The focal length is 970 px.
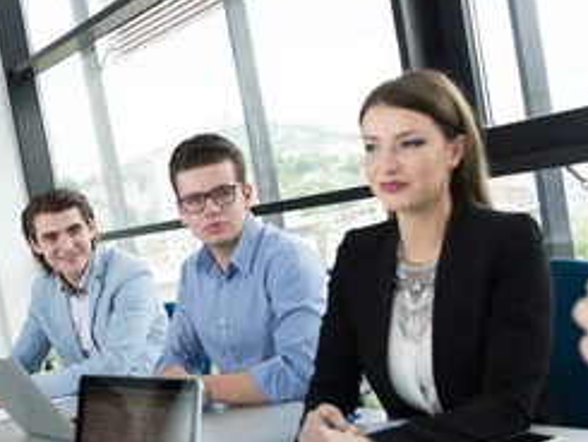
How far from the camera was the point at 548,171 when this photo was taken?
126 inches

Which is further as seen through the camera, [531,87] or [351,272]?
[531,87]

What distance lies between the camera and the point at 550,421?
212 centimetres

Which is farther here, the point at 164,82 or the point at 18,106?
the point at 18,106

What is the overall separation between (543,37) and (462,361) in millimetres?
1477

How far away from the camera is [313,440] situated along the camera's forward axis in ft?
5.49

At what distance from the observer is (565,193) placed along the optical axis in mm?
3183

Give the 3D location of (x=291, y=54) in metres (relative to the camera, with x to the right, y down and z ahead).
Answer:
(-0.02, -0.73, 4.39)

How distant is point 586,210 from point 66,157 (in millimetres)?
4240

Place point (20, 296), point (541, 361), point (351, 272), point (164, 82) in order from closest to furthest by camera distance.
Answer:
1. point (541, 361)
2. point (351, 272)
3. point (164, 82)
4. point (20, 296)

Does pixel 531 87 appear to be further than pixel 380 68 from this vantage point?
No

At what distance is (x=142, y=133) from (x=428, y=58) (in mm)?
2637

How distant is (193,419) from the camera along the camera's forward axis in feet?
4.57

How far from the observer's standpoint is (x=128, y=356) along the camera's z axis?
331cm

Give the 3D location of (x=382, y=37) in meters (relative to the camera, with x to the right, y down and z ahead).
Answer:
(0.33, -0.70, 3.81)

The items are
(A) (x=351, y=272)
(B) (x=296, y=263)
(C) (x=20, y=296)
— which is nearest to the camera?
(A) (x=351, y=272)

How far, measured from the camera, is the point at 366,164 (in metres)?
2.36

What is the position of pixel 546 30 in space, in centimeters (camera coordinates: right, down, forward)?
(79, -60, 318)

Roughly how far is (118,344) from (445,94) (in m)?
1.56

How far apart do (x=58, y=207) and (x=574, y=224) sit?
1753 mm

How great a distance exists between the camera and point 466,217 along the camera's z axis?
2.16 metres

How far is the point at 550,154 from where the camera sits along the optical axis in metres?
3.10

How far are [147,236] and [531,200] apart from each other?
314 centimetres
